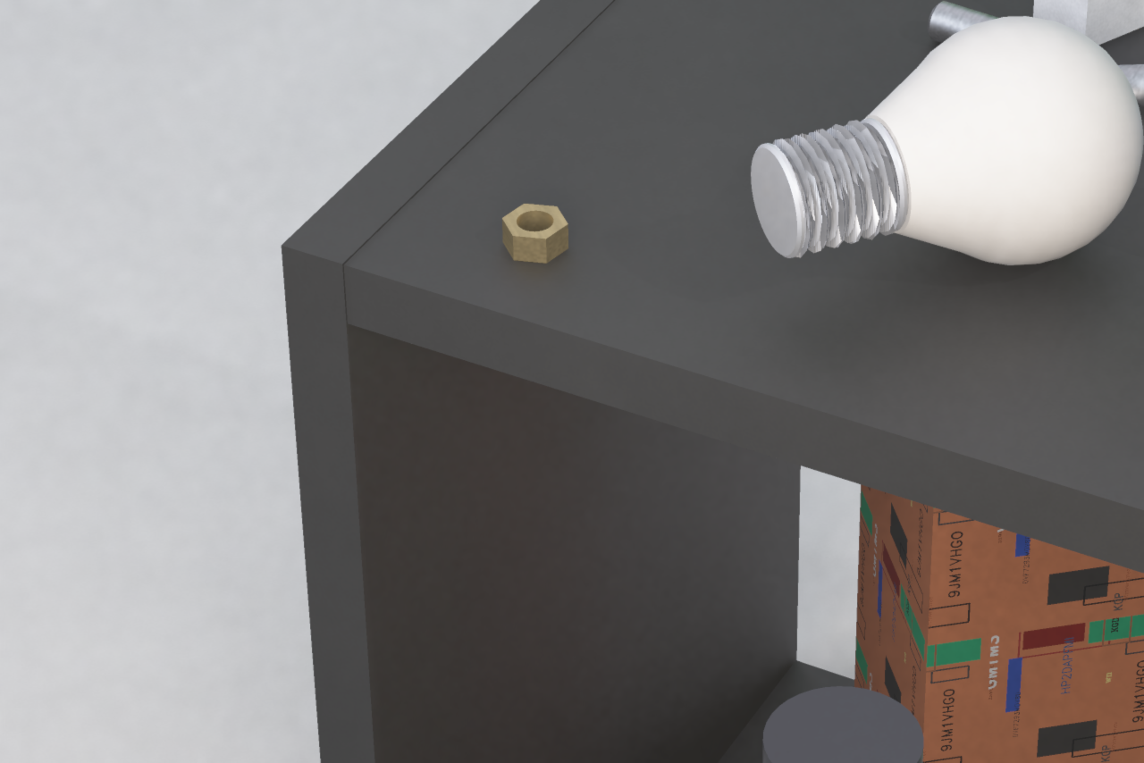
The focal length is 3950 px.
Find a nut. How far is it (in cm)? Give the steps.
Location: (535, 233)
Edge pixels: (502, 233), (567, 233)
Size in the image = 567 − 502 = 65 px
Physical size ≈ 1.4 cm
Depth = focal length × physical size / size in the image = 3950 × 1.4 / 65 = 85.1 cm
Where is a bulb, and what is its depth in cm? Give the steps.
Location: (968, 153)
Edge pixels: (946, 39), (946, 247)
Size in the image = 247 − 39 = 208 px
Physical size ≈ 4.5 cm
Depth = focal length × physical size / size in the image = 3950 × 4.5 / 208 = 85.5 cm
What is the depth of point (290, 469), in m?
1.315
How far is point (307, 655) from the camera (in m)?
1.239
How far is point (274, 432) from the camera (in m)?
1.332
